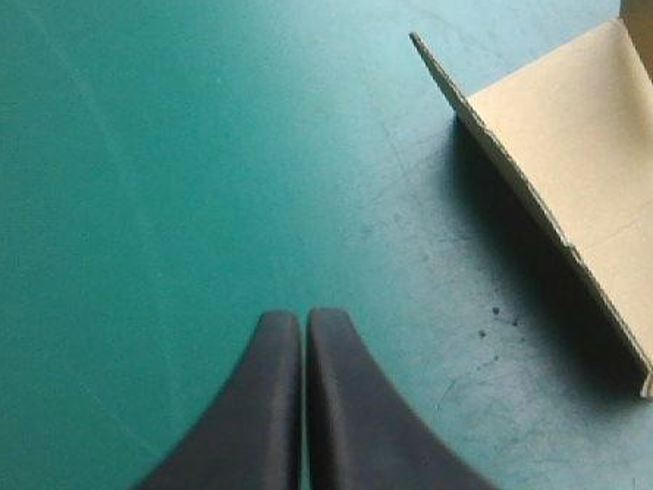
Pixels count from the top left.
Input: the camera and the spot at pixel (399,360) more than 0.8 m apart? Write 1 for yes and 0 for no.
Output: 0
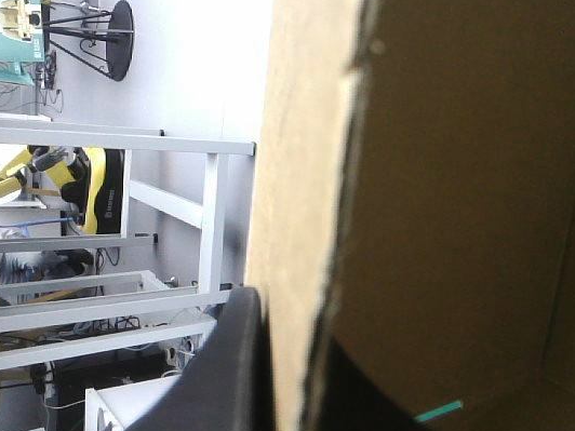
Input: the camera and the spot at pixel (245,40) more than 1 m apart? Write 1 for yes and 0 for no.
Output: 1
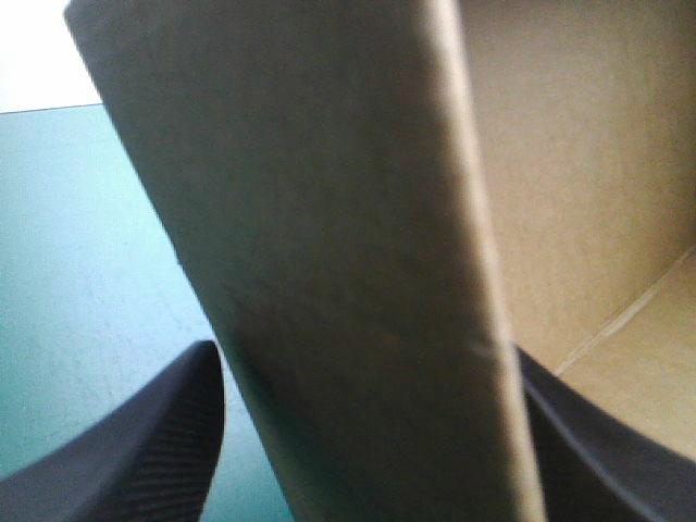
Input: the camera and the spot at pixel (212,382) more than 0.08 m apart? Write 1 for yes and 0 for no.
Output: 1
